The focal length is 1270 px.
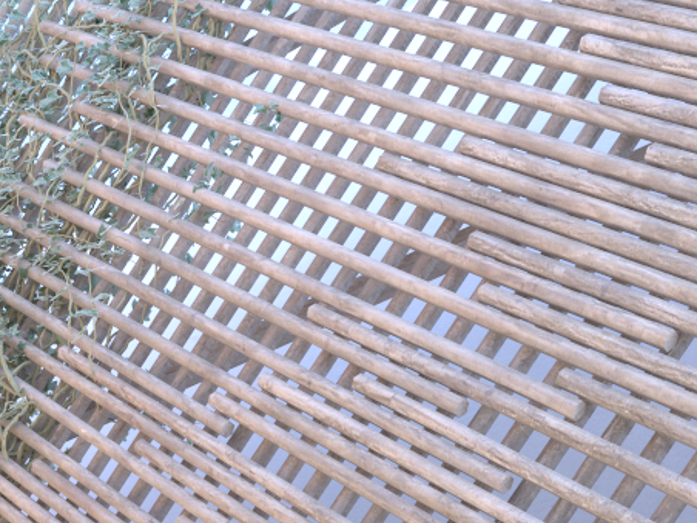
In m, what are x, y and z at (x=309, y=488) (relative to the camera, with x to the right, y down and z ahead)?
(-0.07, 0.41, 2.36)

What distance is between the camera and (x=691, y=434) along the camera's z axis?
6.44ft

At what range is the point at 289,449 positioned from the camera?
236 cm

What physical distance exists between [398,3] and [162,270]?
28.6 inches

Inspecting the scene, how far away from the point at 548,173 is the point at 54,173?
126cm

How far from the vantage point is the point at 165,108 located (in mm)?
3093

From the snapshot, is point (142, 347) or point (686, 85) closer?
point (686, 85)

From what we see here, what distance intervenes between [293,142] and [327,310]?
0.44 metres

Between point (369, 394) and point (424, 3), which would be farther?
point (424, 3)

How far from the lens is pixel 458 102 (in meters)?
2.69

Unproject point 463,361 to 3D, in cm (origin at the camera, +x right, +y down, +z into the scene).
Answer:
(20, 17, 226)

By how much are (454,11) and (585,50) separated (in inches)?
16.1

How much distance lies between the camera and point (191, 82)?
310cm

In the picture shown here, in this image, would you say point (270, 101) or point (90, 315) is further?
point (270, 101)

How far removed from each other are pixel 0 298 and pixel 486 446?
4.67ft

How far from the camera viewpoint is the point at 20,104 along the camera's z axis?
3479 mm

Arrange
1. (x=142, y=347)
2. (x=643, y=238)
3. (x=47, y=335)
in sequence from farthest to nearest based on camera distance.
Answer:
(x=47, y=335) → (x=142, y=347) → (x=643, y=238)

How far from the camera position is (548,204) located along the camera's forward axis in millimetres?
2376

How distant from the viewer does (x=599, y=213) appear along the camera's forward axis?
2288 millimetres

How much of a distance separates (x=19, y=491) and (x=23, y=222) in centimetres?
74

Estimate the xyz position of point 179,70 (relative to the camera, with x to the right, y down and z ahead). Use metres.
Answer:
(-0.38, -0.40, 3.12)

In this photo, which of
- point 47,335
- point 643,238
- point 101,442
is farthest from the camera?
point 47,335

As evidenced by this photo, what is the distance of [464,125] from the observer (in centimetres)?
257
